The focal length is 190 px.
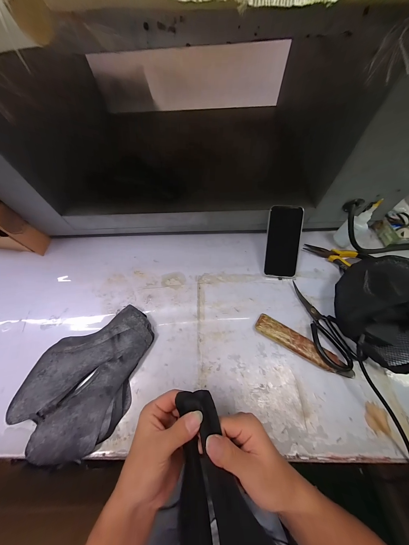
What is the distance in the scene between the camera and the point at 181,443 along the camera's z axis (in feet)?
0.731

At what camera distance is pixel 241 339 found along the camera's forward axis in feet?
1.291

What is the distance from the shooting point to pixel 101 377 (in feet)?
1.157

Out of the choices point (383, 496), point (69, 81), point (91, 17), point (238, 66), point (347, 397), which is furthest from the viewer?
point (383, 496)

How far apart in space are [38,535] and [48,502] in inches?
3.43

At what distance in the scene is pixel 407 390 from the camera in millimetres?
334

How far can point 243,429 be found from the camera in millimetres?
236

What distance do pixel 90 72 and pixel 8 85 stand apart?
25.9cm

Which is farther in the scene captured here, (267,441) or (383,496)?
(383,496)

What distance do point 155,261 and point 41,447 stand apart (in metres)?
0.394

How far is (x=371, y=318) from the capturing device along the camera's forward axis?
0.322 meters

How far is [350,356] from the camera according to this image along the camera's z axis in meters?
0.356

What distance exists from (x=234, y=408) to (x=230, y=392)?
0.96 inches

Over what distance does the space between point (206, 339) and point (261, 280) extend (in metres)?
0.189

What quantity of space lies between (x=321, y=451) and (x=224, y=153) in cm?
73.6

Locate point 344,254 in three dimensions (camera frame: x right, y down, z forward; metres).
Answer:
(0.347, -0.043, 0.465)

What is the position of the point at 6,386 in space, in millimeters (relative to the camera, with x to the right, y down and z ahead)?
(-382, 221, 364)

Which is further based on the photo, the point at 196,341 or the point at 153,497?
the point at 196,341

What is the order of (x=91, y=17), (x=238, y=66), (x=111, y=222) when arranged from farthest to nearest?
1. (x=238, y=66)
2. (x=111, y=222)
3. (x=91, y=17)

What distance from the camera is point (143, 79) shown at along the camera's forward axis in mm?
617

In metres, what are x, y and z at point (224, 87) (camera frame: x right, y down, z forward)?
(0.069, -0.656, 0.665)

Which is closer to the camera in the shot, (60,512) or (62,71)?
(62,71)

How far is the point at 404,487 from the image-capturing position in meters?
0.701
